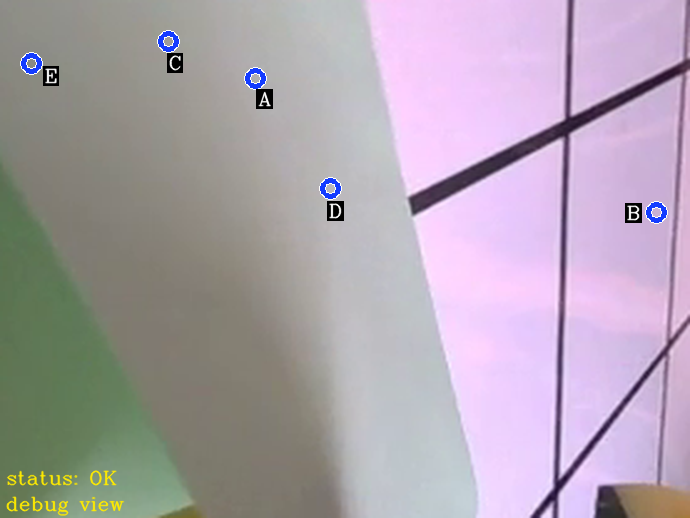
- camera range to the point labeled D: 5.9 inches
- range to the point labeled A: 5.3 inches
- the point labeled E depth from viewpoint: 4.1 inches
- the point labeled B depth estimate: 12.1 inches
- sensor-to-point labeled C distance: 4.7 inches
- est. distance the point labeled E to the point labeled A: 1.4 inches
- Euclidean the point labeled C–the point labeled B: 8.8 inches
